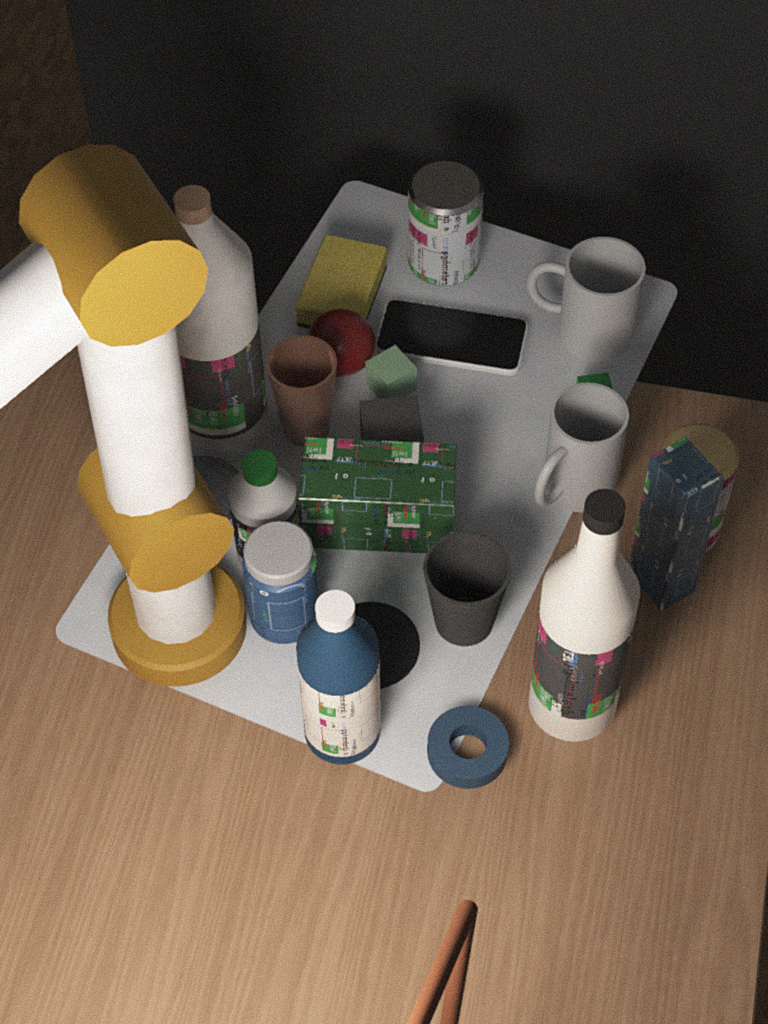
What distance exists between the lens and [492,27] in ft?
6.01

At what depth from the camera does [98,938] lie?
4.648 ft

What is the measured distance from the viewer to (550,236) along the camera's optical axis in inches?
81.30

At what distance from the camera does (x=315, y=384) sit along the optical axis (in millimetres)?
1680

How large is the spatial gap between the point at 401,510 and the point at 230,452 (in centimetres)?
19.7

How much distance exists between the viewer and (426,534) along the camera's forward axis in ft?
5.22

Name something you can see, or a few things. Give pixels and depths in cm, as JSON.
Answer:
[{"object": "cup", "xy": [303, 372], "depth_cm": 167.1}, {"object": "sponge", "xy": [341, 279], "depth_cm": 176.6}]

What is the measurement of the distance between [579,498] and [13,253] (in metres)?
1.36

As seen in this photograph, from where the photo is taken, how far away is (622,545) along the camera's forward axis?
5.329ft

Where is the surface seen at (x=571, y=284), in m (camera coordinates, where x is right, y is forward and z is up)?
(0.178, 1.679, 0.216)

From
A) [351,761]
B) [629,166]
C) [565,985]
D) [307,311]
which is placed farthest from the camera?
[629,166]

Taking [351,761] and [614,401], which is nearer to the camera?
[351,761]

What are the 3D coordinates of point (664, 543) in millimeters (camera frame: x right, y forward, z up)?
(240, 1514, -27)

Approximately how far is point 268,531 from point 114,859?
30.0cm

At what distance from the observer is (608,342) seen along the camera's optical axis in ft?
5.64

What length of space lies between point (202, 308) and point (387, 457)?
21.8 cm

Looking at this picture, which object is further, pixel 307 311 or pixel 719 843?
pixel 307 311

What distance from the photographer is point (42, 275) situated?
3.761ft
